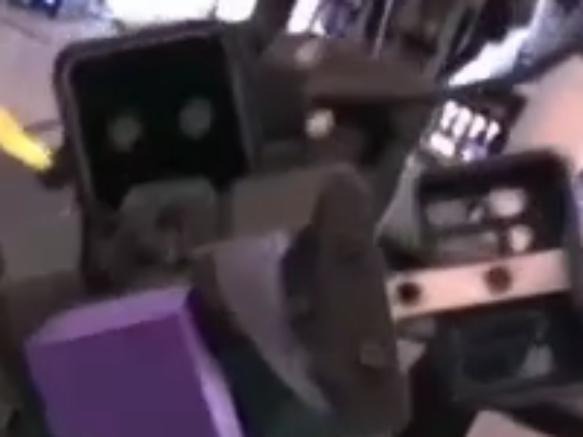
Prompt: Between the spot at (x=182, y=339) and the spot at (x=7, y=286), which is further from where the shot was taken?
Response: spot at (x=7, y=286)

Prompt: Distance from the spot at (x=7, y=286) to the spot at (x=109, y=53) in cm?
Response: 7.0

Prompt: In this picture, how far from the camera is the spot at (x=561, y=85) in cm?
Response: 98.0

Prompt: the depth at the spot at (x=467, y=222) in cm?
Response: 23.5

